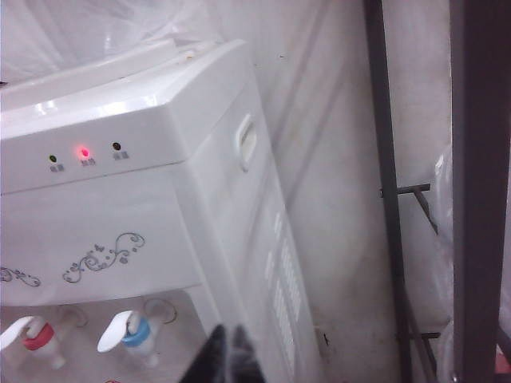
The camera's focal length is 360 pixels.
If this photo were printed mirror-reversed across a two-page spread, which page would the dark metal rack at (478,199) be on, right or left?
Answer: left
To slide the dark metal rack at (478,199) to the horizontal centre of the photo, which way should it move, left or right?
Answer: left
